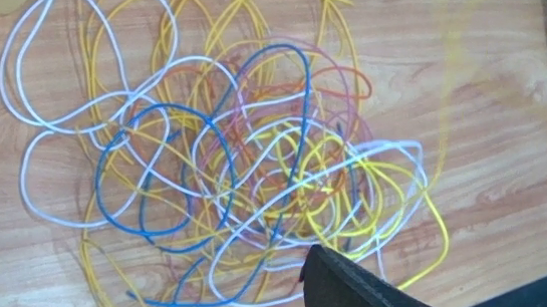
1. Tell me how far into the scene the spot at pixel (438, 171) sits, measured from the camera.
52.6 cm.
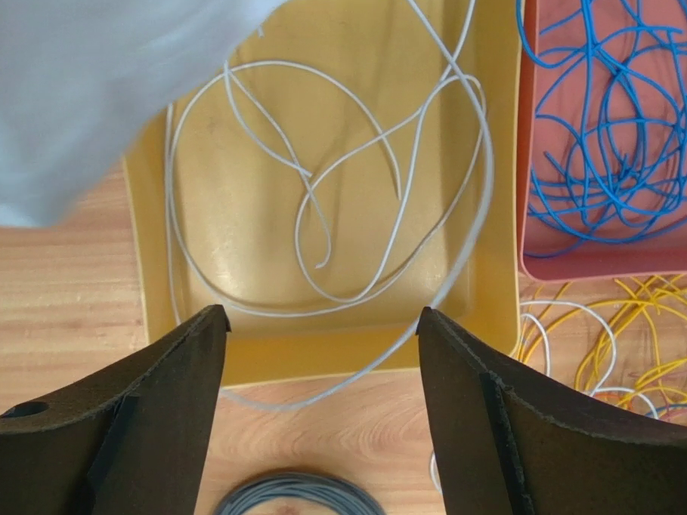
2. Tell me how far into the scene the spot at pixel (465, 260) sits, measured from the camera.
29.4 cm.
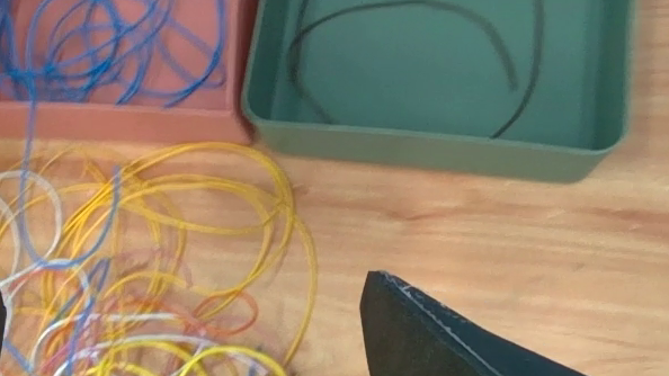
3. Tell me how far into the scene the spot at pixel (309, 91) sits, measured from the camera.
44.5 cm.
